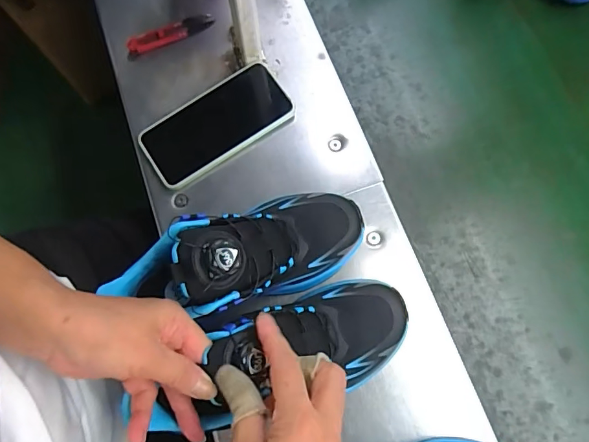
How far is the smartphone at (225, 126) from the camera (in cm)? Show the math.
Edge pixels: (151, 166), (279, 85)
Physical size across the line of sight ≈ 16.2 cm
Size in the image = √((279 − 151)² + (166 − 85)²) = 151 px
Focal length ≈ 440 px
Depth = focal length × physical size / size in the image = 440 × 16.2 / 151 = 47.2 cm
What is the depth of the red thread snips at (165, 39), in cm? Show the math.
Edge pixels: (127, 50), (213, 18)
Physical size across the line of sight ≈ 10.6 cm
Size in the image = √((213 − 127)² + (50 − 18)²) = 92 px
Depth = focal length × physical size / size in the image = 440 × 10.6 / 92 = 50.7 cm
